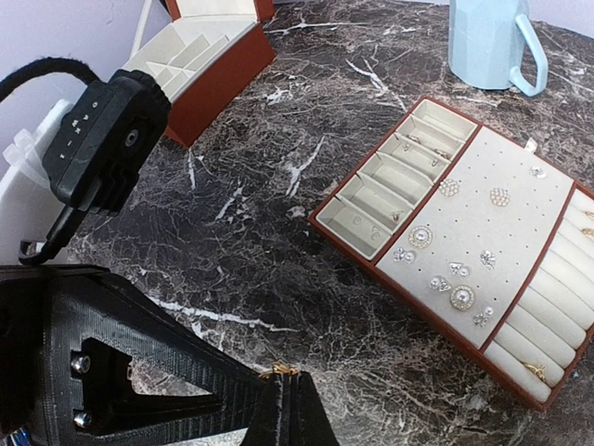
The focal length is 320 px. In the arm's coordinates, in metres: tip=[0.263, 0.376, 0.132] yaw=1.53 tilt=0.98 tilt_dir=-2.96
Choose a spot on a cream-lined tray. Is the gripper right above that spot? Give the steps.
Cream-lined tray: pixel (467, 223)
Spot straight below the gripper: (347, 382)
Gap right in the picture ≈ 0.094 m
Gap up in the picture ≈ 0.093 m
Picture right, in the arm's axes = (cos(yaw), sin(yaw)) = (cos(1.53), sin(1.53)) = (0.041, 0.999)
Picture up, in the arm's axes = (-sin(yaw), cos(yaw)) = (-0.999, 0.041)
Move = gap right × picture right + gap up × picture up = 0.094 × (0.041, 0.999) + 0.093 × (-0.999, 0.041) = (-0.089, 0.098) m
Goal = tip + move = (0.263, 0.376) + (-0.089, 0.098) = (0.174, 0.474) m
Distance to move = √((-0.089)² + 0.098²) = 0.132 m
Lined up (within 0.02 m)? 0.132 ≥ 0.02, so no
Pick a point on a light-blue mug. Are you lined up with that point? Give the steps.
Light-blue mug: pixel (492, 32)
Spot straight below the gripper: (347, 382)
Gap right in the picture ≈ 0.171 m
Gap up in the picture ≈ 0.243 m
Picture right, in the arm's axes = (cos(yaw), sin(yaw)) = (cos(1.53), sin(1.53)) = (0.041, 0.999)
Picture up, in the arm's axes = (-sin(yaw), cos(yaw)) = (-0.999, 0.041)
Move = gap right × picture right + gap up × picture up = 0.171 × (0.041, 0.999) + 0.243 × (-0.999, 0.041) = (-0.236, 0.181) m
Goal = tip + move = (0.263, 0.376) + (-0.236, 0.181) = (0.027, 0.557) m
Distance to move = √((-0.236)² + 0.181²) = 0.297 m
Lined up (within 0.02 m)? 0.297 ≥ 0.02, so no
